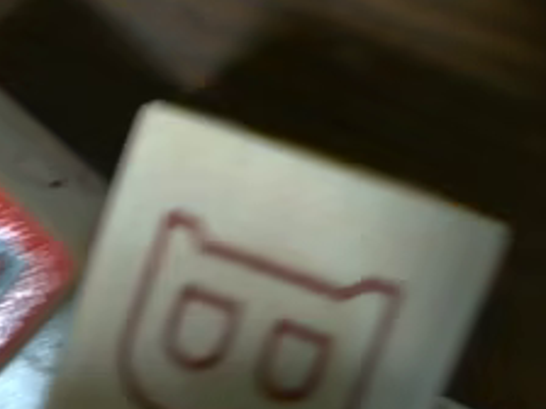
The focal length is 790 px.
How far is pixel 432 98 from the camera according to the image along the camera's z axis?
91 millimetres

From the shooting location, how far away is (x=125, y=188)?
0.061 meters

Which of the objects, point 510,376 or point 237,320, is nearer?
point 237,320

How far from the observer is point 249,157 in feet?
0.200

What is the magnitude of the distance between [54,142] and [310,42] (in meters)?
0.031

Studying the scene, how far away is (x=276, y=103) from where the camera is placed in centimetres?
9.0

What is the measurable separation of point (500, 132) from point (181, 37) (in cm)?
3.6

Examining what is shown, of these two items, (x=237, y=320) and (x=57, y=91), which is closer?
(x=237, y=320)

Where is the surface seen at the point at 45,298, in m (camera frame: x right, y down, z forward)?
(-0.019, 0.008, 0.063)

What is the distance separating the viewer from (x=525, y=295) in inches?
3.68

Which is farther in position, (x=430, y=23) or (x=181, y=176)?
(x=430, y=23)

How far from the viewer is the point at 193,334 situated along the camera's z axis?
0.205 feet

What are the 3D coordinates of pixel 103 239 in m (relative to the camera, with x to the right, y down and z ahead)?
(-0.014, 0.003, 0.062)

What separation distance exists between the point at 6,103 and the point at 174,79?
0.020 metres

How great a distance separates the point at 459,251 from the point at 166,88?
41mm

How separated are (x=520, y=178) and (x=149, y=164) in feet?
0.155

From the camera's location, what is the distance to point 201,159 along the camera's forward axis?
0.200 ft

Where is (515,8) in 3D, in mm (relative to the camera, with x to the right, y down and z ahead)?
(25, -21, 90)

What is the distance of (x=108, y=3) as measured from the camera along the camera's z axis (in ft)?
0.291

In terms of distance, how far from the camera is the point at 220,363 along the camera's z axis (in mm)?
63

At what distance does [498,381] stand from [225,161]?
0.163 ft
